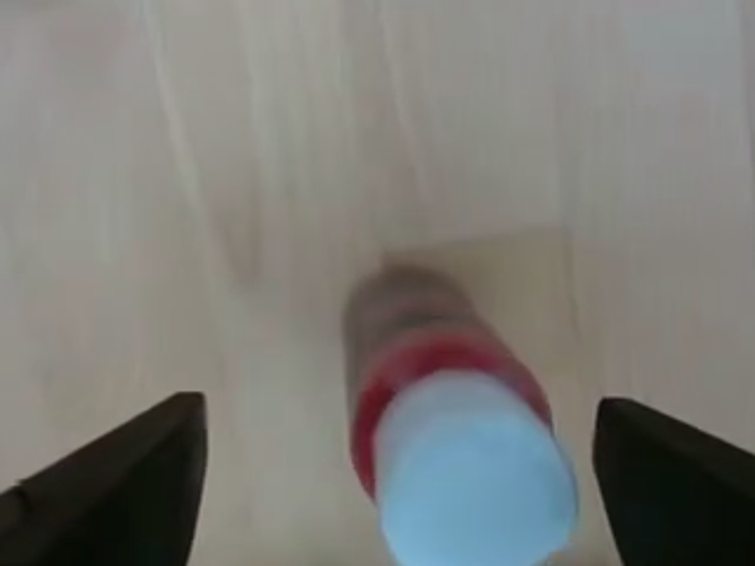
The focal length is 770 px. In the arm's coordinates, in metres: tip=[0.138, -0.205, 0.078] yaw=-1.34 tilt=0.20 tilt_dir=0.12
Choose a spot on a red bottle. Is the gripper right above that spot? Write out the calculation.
Red bottle: at (451, 451)
Spot straight below the gripper: (398, 428)
Offset right in the picture ≈ 0.006 m
Offset up in the picture ≈ 0.001 m
Picture right, in the arm's axes = (cos(yaw), sin(yaw)) = (cos(-1.34), sin(-1.34)) = (0.229, -0.973)
Picture up, in the arm's axes = (-sin(yaw), cos(yaw)) = (0.973, 0.229)
Move = offset right × picture right + offset up × picture up = 0.006 × (0.229, -0.973) + 0.001 × (0.973, 0.229) = (0.002, -0.006) m
Goal = tip + move = (0.138, -0.205) + (0.002, -0.006) = (0.140, -0.211) m
Length of the move = √(0.002² + (-0.006)²) = 0.006 m
Lined up (within 0.02 m)? 0.006 < 0.02, so yes
